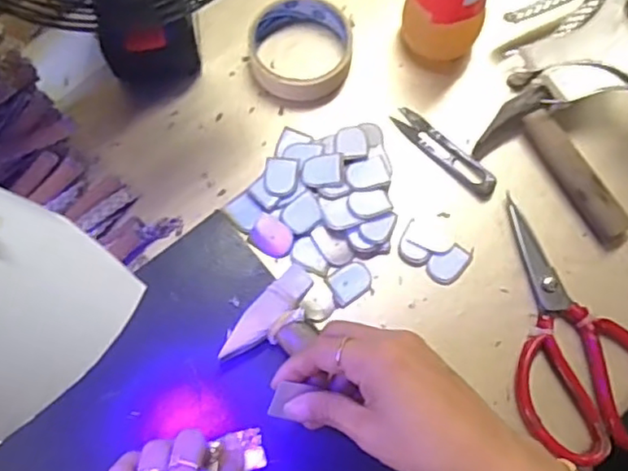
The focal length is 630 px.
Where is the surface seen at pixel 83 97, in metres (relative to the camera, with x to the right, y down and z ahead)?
(-0.194, -0.116, 0.524)

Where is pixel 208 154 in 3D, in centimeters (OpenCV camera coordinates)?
(-8.6, -6.6, 50.8)

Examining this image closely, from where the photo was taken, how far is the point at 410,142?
0.510 m

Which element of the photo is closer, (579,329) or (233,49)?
(579,329)

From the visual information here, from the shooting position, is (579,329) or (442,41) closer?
(579,329)

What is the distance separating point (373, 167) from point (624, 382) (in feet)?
0.777

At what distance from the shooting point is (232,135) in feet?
1.682

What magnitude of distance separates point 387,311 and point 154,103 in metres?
0.259

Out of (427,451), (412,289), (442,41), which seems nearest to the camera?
(427,451)

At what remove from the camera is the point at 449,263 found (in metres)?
0.477

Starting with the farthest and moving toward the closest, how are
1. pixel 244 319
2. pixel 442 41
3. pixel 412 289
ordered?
pixel 442 41
pixel 412 289
pixel 244 319

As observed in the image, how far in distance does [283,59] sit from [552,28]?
0.227 meters

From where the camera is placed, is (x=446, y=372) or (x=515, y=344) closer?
(x=446, y=372)

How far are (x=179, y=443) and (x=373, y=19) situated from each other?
385mm

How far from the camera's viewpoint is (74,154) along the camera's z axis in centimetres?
49.0

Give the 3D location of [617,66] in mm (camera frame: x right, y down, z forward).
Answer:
(226, -126, 482)

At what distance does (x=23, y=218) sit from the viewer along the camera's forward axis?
0.176m

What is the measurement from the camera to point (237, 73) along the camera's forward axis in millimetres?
531

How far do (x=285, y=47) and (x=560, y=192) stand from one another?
25.5 centimetres

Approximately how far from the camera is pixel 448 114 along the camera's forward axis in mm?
522

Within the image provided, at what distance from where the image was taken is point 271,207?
48.4 centimetres

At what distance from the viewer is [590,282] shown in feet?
1.558

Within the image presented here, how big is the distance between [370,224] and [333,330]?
13.1 centimetres
